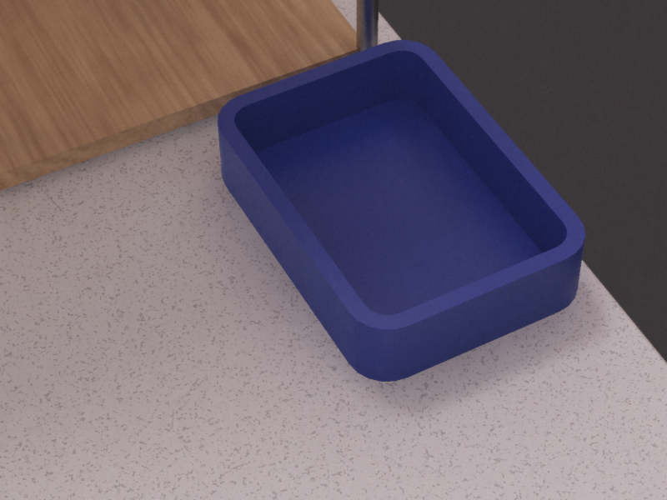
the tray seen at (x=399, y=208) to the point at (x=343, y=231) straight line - 2.7 cm
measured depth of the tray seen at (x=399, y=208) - 73.9 cm
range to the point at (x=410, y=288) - 70.9 cm
